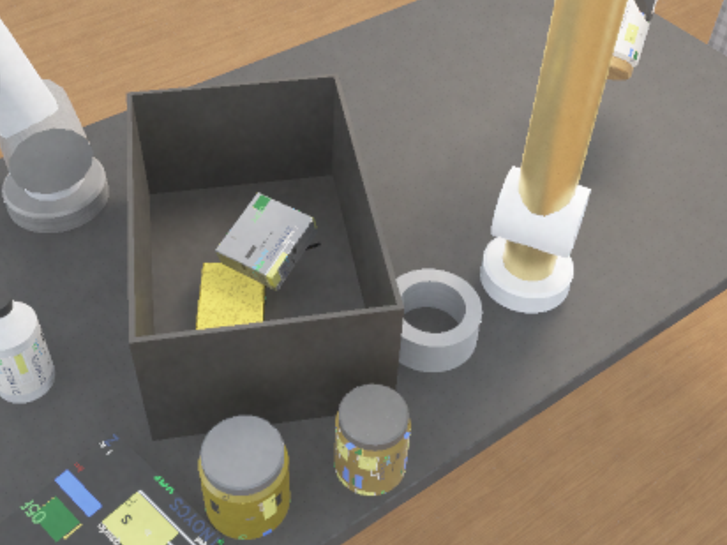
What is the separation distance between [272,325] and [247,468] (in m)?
0.13

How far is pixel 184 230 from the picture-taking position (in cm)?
116.8

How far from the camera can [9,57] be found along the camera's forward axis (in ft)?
3.26

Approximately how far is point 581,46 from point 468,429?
41.7 centimetres

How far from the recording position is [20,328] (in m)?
0.93

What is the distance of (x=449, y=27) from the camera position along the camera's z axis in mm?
1498

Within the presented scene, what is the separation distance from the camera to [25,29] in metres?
2.65

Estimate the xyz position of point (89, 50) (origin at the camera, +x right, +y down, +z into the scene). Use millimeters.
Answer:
(-798, -645, 2594)

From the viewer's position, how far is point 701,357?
1947mm

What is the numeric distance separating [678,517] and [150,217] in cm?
112.2

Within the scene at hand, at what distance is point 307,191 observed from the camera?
1.22 m

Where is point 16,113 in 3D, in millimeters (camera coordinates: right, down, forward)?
(-401, -183, 1035)

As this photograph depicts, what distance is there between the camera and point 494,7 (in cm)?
154.1

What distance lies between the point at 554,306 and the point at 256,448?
42.7 cm

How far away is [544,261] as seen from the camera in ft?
3.50

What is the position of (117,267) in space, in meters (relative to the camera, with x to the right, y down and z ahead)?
(-0.305, -0.007, 1.127)
